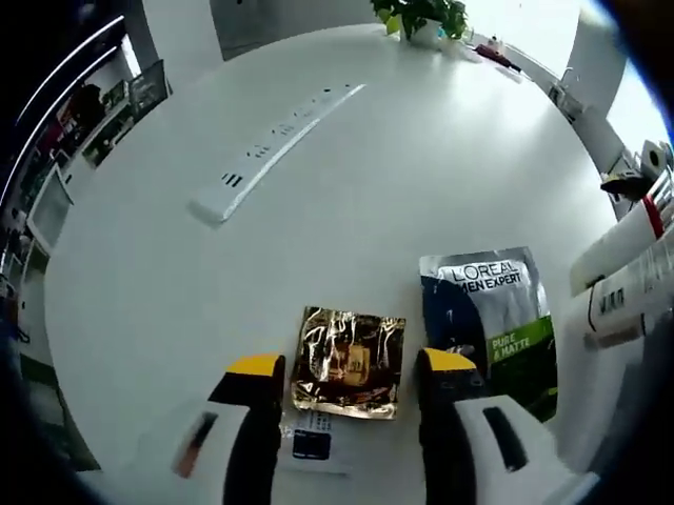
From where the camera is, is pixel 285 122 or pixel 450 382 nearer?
pixel 450 382

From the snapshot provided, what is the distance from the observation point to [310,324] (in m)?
0.124

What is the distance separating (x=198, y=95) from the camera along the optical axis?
1.070 ft

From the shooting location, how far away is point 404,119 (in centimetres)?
22.2

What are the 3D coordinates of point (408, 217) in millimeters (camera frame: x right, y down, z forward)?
(50, -27, 160)

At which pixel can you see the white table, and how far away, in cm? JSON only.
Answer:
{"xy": [400, 168], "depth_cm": 18.3}

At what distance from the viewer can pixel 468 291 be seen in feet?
0.433

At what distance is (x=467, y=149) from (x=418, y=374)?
0.741 ft

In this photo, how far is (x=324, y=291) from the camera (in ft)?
0.454

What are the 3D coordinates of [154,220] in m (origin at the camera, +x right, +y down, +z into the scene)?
(-0.198, -0.034, 0.172)

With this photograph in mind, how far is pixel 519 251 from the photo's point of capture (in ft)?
0.477

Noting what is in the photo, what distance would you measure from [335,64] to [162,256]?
0.446 metres

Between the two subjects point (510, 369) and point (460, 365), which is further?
point (510, 369)

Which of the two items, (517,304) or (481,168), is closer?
(517,304)

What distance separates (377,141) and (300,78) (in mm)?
239

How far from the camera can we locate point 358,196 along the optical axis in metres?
0.170

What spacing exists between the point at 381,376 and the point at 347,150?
7.33 inches

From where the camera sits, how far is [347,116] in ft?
0.736
